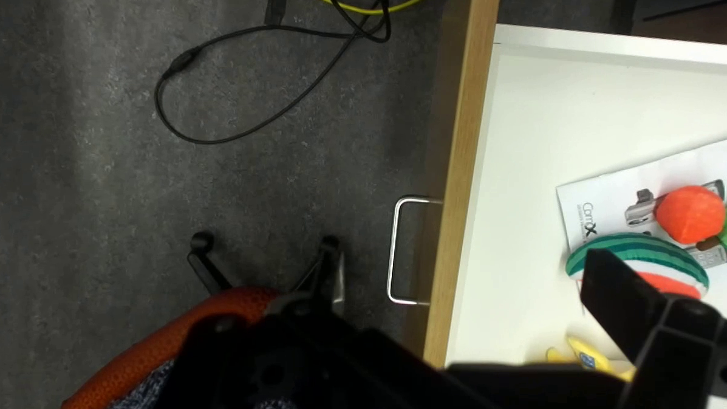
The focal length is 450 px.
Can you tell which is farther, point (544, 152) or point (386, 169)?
point (386, 169)

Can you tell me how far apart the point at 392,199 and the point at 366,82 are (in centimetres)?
31.0

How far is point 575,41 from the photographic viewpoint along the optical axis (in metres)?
0.314

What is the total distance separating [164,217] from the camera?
1.223m

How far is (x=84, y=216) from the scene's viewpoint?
123.9 centimetres

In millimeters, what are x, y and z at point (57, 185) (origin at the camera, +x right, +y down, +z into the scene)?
(-822, -52, 1221)

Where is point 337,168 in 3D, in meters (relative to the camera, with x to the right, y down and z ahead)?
(-0.068, -0.095, 1.165)

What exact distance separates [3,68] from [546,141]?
1332mm

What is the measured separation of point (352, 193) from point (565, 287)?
0.774 meters

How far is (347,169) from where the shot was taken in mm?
1166

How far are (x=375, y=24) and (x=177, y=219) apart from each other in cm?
72.7

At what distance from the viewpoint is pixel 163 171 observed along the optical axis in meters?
1.189

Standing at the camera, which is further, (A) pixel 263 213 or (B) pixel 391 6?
(A) pixel 263 213

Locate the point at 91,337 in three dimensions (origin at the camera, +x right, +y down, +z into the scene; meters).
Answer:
(-0.813, 0.398, 1.352)

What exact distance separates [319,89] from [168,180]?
47.1cm

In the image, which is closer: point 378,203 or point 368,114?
point 368,114

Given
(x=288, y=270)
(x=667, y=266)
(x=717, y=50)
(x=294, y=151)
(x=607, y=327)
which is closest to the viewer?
(x=607, y=327)

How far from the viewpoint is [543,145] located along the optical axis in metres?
0.422

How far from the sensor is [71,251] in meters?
1.272

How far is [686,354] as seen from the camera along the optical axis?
0.088 metres

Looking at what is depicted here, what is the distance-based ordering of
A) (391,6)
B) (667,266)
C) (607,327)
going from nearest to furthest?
(607,327), (667,266), (391,6)

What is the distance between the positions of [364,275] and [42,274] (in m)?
0.920

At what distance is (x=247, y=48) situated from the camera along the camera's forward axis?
43.09 inches
